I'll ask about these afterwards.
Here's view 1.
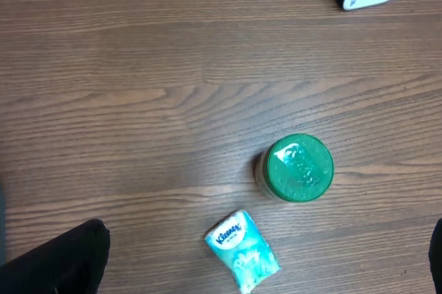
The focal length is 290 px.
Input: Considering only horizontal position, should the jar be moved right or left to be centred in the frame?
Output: Left.
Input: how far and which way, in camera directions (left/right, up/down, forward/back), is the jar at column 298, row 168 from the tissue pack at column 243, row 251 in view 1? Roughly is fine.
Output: 0.05 meters right, then 0.09 meters up, then 0.03 meters back.
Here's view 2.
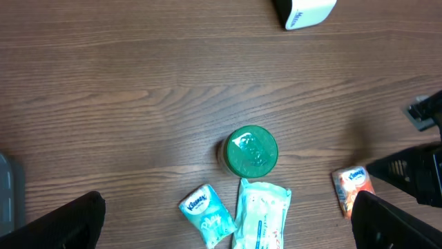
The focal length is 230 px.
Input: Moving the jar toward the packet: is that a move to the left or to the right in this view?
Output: Right.
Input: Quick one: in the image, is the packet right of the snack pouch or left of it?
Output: Right.
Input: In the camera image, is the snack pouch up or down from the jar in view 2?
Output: Down.
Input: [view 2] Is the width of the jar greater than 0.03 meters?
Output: Yes.
